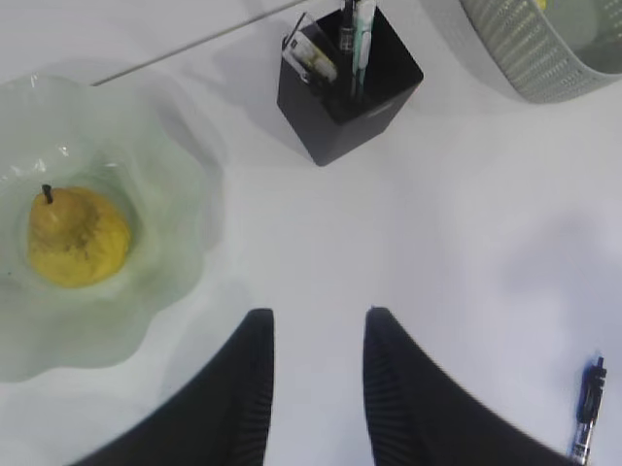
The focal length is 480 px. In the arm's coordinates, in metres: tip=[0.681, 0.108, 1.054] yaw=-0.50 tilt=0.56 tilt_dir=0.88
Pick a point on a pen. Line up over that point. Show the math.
Pen: at (593, 383)
Spot straight below the gripper: (275, 314)
Error right in the picture ~ 0.267 m
Error up in the picture ~ -0.056 m
Picture right, in the arm's axes = (cos(yaw), sin(yaw)) = (cos(-0.50), sin(-0.50)) = (0.878, -0.479)
Picture up, in the arm's axes = (-sin(yaw), cos(yaw)) = (0.479, 0.878)
Move = error right * picture right + error up * picture up = 0.267 * (0.878, -0.479) + (-0.056) * (0.479, 0.878) = (0.208, -0.177) m
Target = tip + move = (0.681, 0.108) + (0.208, -0.177) = (0.889, -0.069) m
Length of the move = sqrt(0.208**2 + (-0.177)**2) = 0.273 m
Lined up before moving (within 0.02 m)? 0.273 >= 0.02, so no
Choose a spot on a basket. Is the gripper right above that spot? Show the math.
Basket: at (551, 65)
Spot straight below the gripper: (275, 314)
Error right in the picture ~ 0.214 m
Error up in the picture ~ 0.199 m
Picture right, in the arm's axes = (cos(yaw), sin(yaw)) = (cos(-0.50), sin(-0.50)) = (0.878, -0.479)
Picture up, in the arm's axes = (-sin(yaw), cos(yaw)) = (0.479, 0.878)
Move = error right * picture right + error up * picture up = 0.214 * (0.878, -0.479) + 0.199 * (0.479, 0.878) = (0.283, 0.072) m
Target = tip + move = (0.681, 0.108) + (0.283, 0.072) = (0.964, 0.180) m
Length of the move = sqrt(0.283**2 + 0.072**2) = 0.292 m
Lined up (within 0.02 m)? 0.292 >= 0.02, so no
